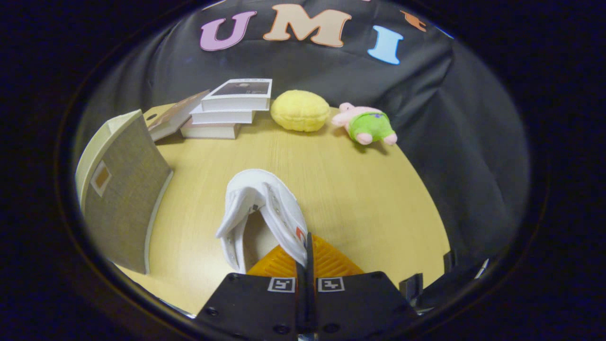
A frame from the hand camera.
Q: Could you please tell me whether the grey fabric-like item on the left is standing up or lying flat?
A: It is standing upright.
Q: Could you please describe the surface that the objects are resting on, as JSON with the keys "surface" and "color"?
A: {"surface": "table", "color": "light wood"}
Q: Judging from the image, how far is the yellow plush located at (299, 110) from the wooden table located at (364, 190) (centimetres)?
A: Approx. 25.7 cm.
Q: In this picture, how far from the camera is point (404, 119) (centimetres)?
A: Approx. 69.6 cm.
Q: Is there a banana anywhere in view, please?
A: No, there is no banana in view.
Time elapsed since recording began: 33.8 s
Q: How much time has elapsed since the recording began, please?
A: 33.8 seconds
